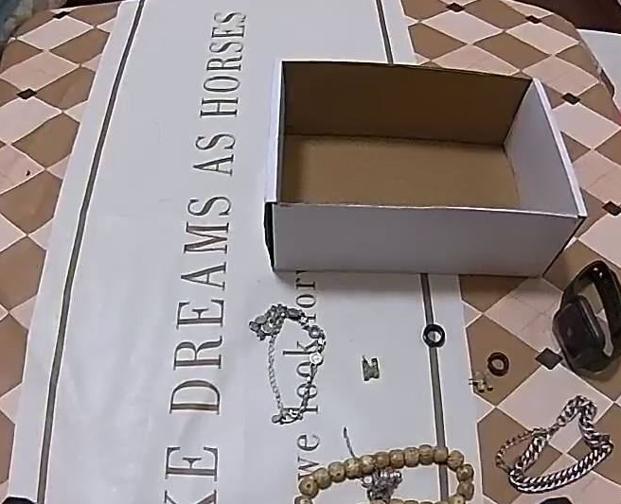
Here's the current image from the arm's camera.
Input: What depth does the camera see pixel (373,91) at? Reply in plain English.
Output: The depth is 37.6 centimetres.
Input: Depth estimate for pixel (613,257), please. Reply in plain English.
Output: Maybe 36.9 centimetres.
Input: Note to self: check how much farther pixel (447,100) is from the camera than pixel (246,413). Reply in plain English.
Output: 7.6 centimetres farther.
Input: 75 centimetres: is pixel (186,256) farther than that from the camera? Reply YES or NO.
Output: NO
